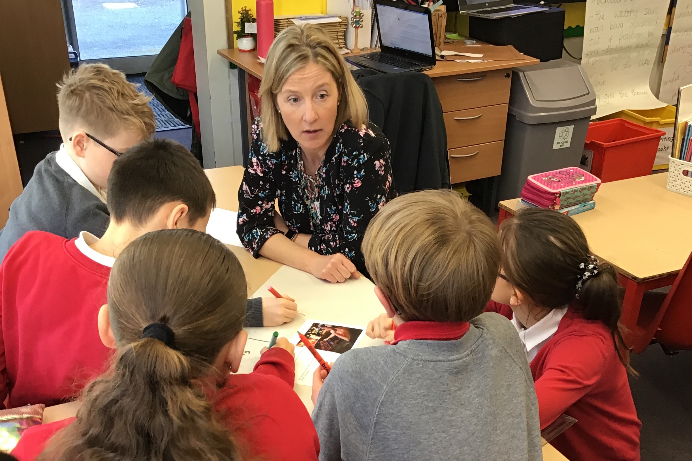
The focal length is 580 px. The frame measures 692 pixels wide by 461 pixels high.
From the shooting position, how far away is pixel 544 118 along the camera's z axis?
10.3ft

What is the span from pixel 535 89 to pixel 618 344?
222cm

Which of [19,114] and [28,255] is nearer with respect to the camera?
[28,255]

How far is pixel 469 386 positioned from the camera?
2.73 feet

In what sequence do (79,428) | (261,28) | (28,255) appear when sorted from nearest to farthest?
1. (79,428)
2. (28,255)
3. (261,28)

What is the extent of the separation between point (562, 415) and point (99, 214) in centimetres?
117

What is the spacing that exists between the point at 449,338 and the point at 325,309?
0.56 m

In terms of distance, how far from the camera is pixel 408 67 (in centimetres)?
284

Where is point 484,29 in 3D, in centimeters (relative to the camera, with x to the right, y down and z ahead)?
(81, -118, 341)

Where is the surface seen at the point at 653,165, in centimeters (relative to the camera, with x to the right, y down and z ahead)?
(180, -38, 339)

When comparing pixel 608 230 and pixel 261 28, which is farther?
pixel 261 28

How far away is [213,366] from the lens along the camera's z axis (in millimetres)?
782

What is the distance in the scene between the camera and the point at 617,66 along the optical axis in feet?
12.8

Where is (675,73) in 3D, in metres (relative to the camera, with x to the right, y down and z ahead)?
(2.38, -1.14, 4.18)

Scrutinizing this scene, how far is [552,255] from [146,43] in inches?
215

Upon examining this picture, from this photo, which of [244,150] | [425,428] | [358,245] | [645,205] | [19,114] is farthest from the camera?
[19,114]

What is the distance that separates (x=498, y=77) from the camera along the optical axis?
309cm

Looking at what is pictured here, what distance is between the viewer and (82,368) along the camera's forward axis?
3.51ft

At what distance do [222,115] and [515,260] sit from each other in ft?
8.03

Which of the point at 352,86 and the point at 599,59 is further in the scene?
the point at 599,59

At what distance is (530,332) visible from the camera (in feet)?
4.50

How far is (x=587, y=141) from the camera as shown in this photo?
331 cm

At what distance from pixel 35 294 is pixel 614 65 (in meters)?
3.88
